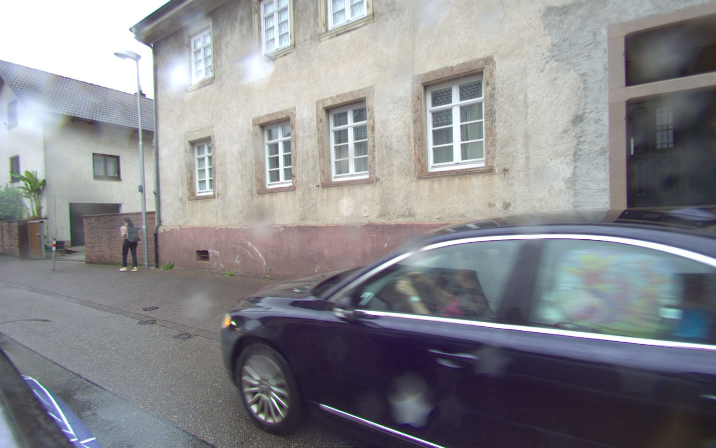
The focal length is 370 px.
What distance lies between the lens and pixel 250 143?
8.78 metres

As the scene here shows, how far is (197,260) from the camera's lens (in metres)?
10.1

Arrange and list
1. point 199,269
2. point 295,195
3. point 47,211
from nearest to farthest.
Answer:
point 295,195
point 199,269
point 47,211

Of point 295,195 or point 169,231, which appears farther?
point 169,231

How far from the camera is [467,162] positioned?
6.04m

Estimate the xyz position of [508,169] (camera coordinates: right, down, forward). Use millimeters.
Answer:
(2323, -763, 5530)

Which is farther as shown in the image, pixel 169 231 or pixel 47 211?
pixel 47 211

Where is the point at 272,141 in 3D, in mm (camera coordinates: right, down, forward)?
(-1843, -1821, 8571)

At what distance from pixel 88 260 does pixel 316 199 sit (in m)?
10.5

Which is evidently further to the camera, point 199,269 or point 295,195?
point 199,269

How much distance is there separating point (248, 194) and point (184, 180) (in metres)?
2.79

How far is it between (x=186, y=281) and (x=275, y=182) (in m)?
3.13

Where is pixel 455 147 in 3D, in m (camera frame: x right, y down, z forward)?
(1.70, -1.20, 6.14)

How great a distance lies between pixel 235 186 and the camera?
359 inches

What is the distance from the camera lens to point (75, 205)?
18.8 metres

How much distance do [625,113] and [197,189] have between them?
9636 mm

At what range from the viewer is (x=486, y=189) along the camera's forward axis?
18.7ft

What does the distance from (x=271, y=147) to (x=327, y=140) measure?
2.06m

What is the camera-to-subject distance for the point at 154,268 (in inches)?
439

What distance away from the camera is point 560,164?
5.15 metres

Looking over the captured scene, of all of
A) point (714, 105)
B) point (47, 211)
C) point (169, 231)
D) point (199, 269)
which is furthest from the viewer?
point (47, 211)

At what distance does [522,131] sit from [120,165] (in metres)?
21.4

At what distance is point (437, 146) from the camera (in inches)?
253
